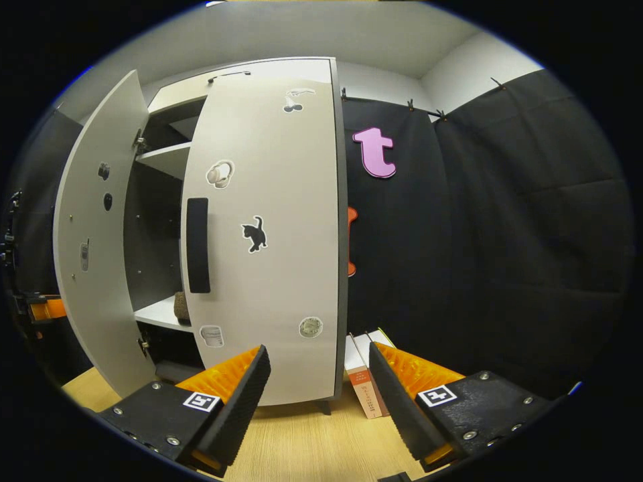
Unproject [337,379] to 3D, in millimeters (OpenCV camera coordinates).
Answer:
(37, 334, 364)

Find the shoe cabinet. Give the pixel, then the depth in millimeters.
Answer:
(165,201), 560 millimeters

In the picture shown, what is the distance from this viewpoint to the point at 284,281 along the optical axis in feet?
1.12

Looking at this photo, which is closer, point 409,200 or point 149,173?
point 149,173

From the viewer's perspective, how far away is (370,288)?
0.81 meters

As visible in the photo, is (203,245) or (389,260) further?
(389,260)

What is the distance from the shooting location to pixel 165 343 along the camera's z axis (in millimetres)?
458

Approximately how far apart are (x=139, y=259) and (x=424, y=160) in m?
1.20

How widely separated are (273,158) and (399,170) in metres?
0.70

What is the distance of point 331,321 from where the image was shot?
0.36 meters

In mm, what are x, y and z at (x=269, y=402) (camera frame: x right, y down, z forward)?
(-113, 410, 338)

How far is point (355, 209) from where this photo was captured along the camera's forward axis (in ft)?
2.72

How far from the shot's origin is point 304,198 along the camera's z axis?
34.7 cm

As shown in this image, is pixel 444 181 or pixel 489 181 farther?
pixel 444 181

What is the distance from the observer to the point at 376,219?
0.83 metres

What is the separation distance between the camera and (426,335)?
81.1cm

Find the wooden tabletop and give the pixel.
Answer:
[299, 442]

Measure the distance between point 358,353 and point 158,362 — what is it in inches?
22.75

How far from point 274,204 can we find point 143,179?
45.1 cm
